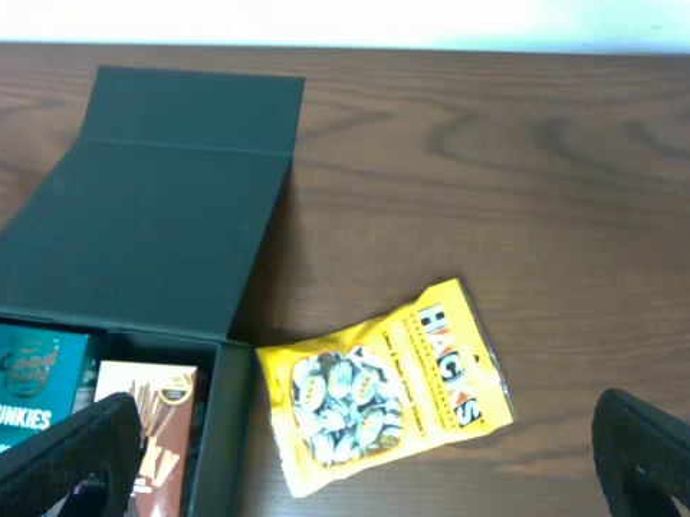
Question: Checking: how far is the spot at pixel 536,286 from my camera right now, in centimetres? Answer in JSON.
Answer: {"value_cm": 36.3}

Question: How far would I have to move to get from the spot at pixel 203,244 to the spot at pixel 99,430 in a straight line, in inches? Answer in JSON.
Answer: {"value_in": 10.6}

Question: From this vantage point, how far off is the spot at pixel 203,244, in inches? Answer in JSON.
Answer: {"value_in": 13.6}

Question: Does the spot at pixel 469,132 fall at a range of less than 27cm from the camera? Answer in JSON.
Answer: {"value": false}

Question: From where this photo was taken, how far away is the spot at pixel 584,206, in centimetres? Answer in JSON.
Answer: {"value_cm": 37.4}

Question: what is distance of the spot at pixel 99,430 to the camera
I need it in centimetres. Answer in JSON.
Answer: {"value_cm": 8.5}

